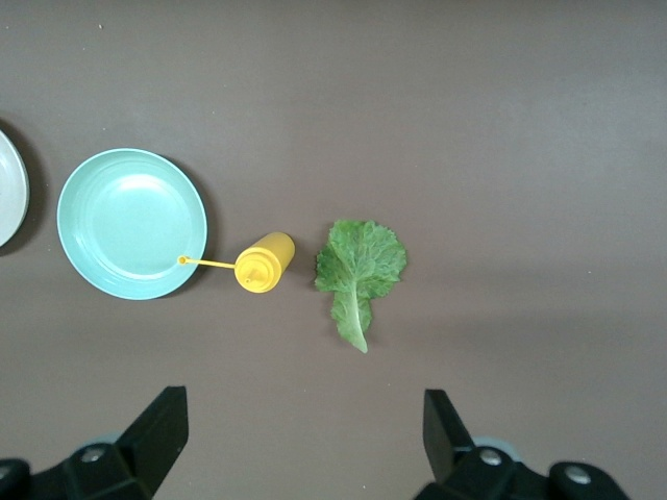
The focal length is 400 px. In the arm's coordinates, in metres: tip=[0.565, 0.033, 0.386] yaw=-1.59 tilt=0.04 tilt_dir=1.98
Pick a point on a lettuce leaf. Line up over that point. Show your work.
Lettuce leaf: pixel (362, 259)
Going straight down, the gripper lands at: (335, 258)
Gap right in the image ≈ 0.035 m
Gap up in the image ≈ 0.000 m
Image right, in the arm's axes = (cos(yaw), sin(yaw)) = (cos(-1.59), sin(-1.59)) = (-0.019, -1.000)
Image up, in the arm's axes = (-sin(yaw), cos(yaw)) = (1.000, -0.019)
Move = gap right × image right + gap up × image up = 0.035 × (-0.019, -1.000) + 0.000 × (1.000, -0.019) = (-0.001, -0.035) m
Target = tip + move = (0.565, 0.033) + (-0.001, -0.035) = (0.564, -0.002) m
Length of the move = √((-0.001)² + (-0.035)²) = 0.035 m
Lined up before moving (within 0.02 m)? 0.035 ≥ 0.02, so no
